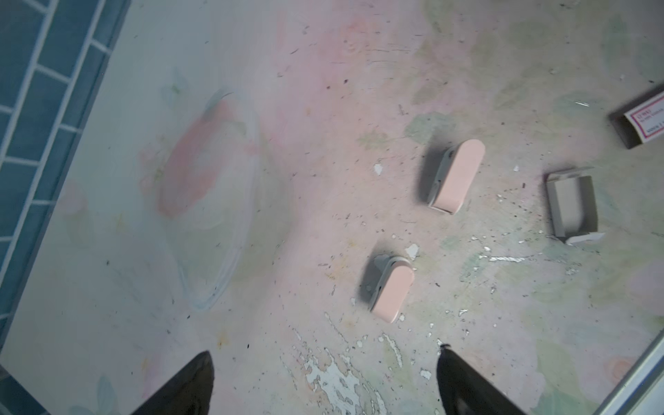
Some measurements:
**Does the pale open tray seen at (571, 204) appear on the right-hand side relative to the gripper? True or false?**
true

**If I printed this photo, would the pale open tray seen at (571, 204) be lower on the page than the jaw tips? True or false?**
false

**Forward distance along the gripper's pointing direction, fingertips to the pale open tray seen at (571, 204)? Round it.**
around 6 inches

